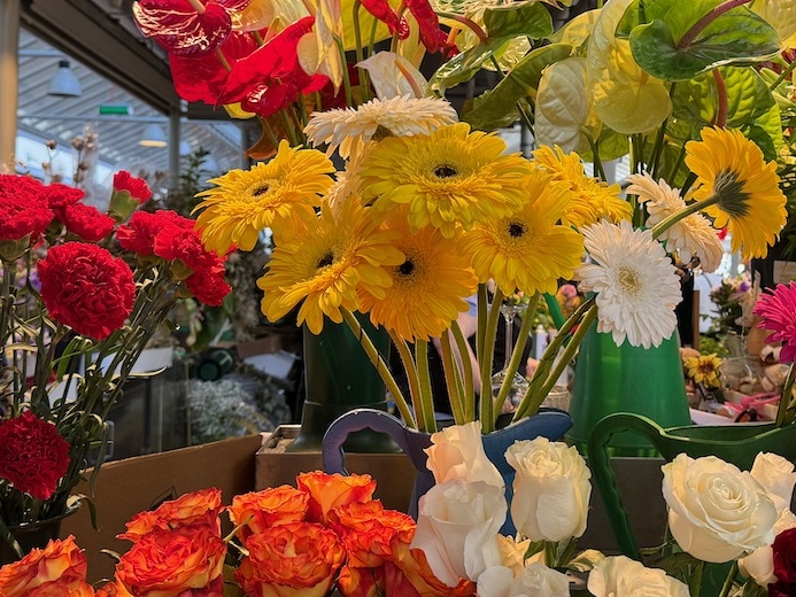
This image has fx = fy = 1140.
1. I'd like the distance from the camera to the green watering can. Report lengths in inches. Roughly is fine. Digits only.
28
2. Relative to the camera, is the teal vase at <627, 389> farther off than the red carnation at <86, 288>? Return a boolean.
true
3. The spot at pixel <340, 501> — depth (inches)? Roughly is fine. Digits only.
27
4. Depth comparison between the spot at pixel <277, 82> and the spot at pixel <287, 184>: which is farther?
spot at pixel <277, 82>
5. Camera distance of the yellow gerbera daisy at <445, 178> (inches)? Roughly is fine. Digits only.
26
6. The spot at pixel <283, 206> is how far from the camera (inches)? Roughly is fine. Digits only.
27
7. Let me check the distance from the yellow gerbera daisy at <445, 178> to the green watering can at <695, 446>. Report lengths in inches. Roughly is fine. Digits only.
9
